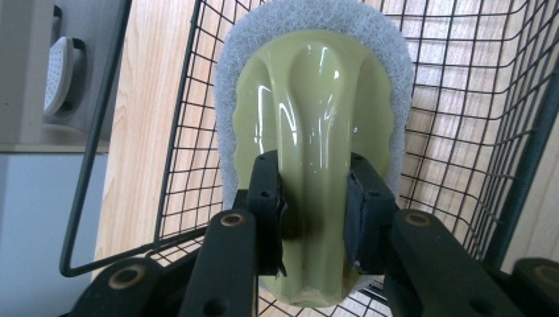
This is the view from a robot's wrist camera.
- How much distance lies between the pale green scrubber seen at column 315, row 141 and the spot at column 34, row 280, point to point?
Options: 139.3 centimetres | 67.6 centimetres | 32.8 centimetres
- 139.3 centimetres
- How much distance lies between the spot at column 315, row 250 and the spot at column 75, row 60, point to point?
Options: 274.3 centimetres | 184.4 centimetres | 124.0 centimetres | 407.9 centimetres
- 184.4 centimetres
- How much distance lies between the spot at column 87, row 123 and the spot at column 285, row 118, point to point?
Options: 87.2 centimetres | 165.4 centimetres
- 165.4 centimetres
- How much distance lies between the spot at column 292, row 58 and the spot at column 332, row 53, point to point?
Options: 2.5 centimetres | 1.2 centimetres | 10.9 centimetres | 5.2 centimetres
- 1.2 centimetres
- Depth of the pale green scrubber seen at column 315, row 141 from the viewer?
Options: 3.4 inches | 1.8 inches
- 3.4 inches
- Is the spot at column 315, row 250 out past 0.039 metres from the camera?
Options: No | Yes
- Yes
